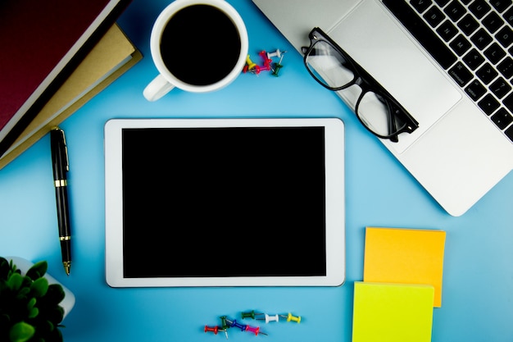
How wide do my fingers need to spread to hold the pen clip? 0.3 cm.
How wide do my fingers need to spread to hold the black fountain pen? 1.1 cm.
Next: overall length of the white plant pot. 7.9 cm.
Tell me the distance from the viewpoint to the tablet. 54.9 cm.
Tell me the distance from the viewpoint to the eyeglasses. 53.3 cm.
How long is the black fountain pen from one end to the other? 14.7 cm.
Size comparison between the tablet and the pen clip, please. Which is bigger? The tablet.
